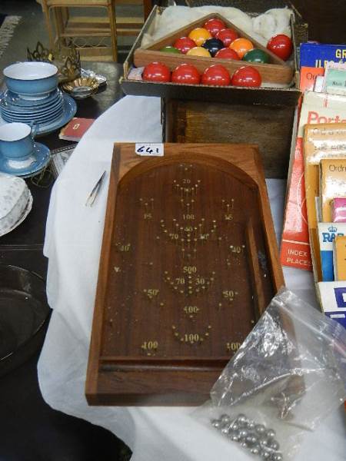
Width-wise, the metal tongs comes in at 1.0 cm.
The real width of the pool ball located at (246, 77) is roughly 4.6 cm.
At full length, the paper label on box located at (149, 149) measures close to 4.6 cm.
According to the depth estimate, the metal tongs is 112.0 cm from the camera.
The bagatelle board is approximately 24.1 cm in width.
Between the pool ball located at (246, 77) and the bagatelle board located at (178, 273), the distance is 35.5 cm.
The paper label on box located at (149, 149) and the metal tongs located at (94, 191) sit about 12.2 cm from each other.
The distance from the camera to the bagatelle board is 92.0 cm.
